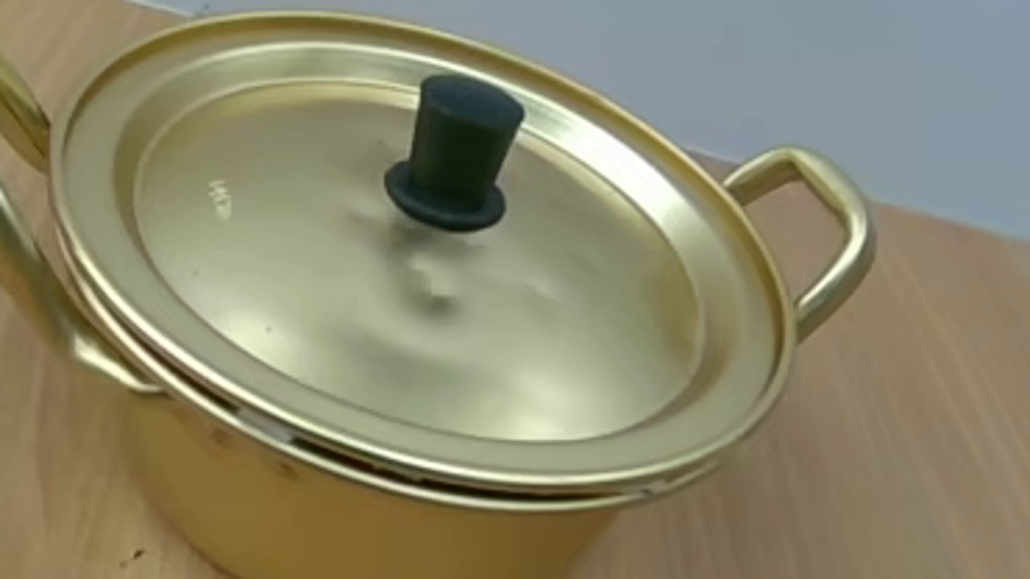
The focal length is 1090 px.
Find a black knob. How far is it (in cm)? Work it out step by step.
Pixel: (463, 135)
Opposite edges: (436, 227), (473, 79)
Span in pixels = sqrt((473 - 436)**2 + (227 - 79)**2) = 153 px
Real span ~ 3.2 cm
Depth = focal length * real span / span in pixels = 1090 * 3.2 / 153 = 22.8 cm
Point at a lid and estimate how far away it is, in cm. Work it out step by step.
Pixel: (382, 232)
Opposite edges: (69, 112), (772, 393)
Span in pixels = sqrt((772 - 69)**2 + (393 - 112)**2) = 757 px
Real span ~ 16.1 cm
Depth = focal length * real span / span in pixels = 1090 * 16.1 / 757 = 23.2 cm
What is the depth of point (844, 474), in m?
0.335
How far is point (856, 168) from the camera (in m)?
0.476
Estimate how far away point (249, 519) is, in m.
0.217
